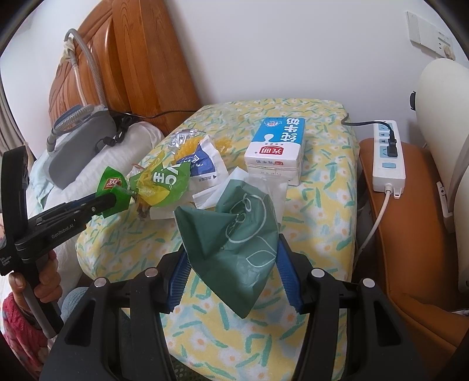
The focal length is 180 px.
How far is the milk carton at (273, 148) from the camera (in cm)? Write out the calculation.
Real span ≈ 6.5 cm
Endpoints: (248, 146), (303, 152)
Span in pixels = √((303 - 248)² + (152 - 146)²) = 55 px
Distance = focal length · real span / span in pixels = 180 · 6.5 / 55 = 21.3 cm
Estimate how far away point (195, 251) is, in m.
0.103
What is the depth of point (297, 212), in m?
0.183
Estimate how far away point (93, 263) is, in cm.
19.5
